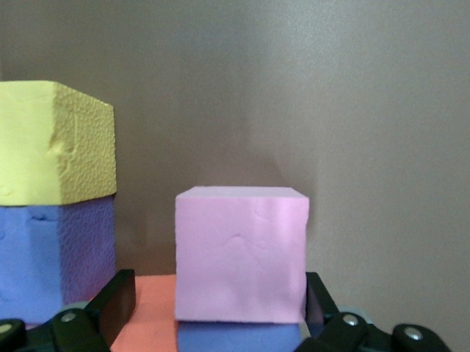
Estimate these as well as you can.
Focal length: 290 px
If you number the objects in this photo along a horizontal line so that the pink block at (240,235) gets a smaller number than the yellow block at (57,159), do you start counting from the right or left?
A) left
B) right
B)
Would pushing the pink block at (240,235) away from the yellow block at (57,159) send it rightward in this image?
A) yes
B) no
A)
Once the picture is rotated 180 degrees, which would have the smaller top-origin y pixel value, the pink block at (240,235) or the yellow block at (57,159)?
A) the pink block
B) the yellow block
A)
